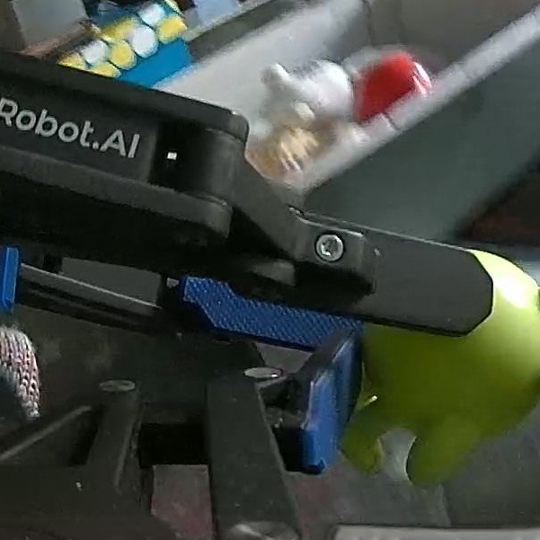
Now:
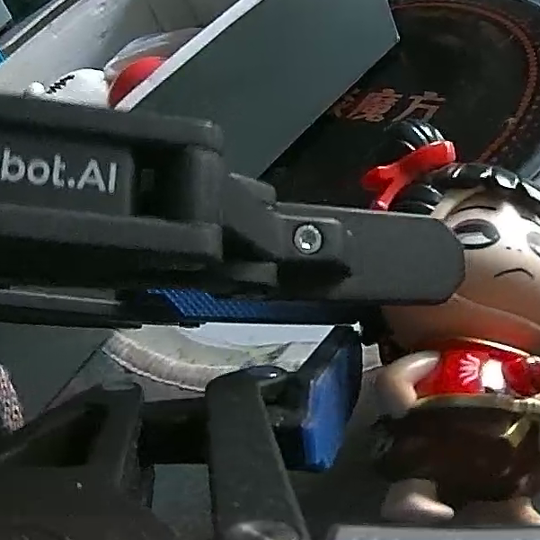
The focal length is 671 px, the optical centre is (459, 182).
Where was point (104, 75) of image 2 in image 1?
[348, 74]
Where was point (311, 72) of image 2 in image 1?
out of view
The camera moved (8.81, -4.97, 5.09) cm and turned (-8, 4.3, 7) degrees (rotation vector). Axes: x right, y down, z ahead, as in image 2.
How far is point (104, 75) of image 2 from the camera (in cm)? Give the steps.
Same point in image 1: (348, 74)
Lens distortion: too large to triangulate
Estimated depth ≈ 33.2 cm
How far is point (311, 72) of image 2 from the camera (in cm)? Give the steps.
Same point in image 1: out of view, so can't triangulate
Estimated depth ≈ 30.0 cm
